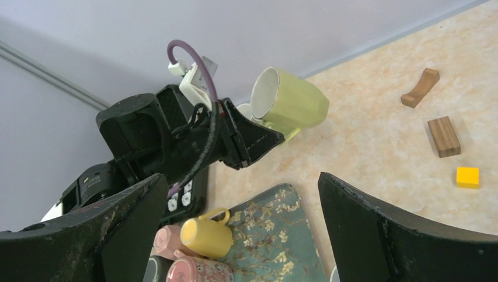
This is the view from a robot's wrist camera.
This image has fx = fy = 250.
[request] Does the yellow mug near [204, 233] sit on the left-hand side of the gripper in this picture?
[reply] yes
[request] How far would the fingers have to move in a straight line to touch the yellow block?
[reply] approximately 0.402 m
[request] how much further does the gripper need to advance to be level with the yellow mug near [204, 233]
[reply] approximately 0.124 m
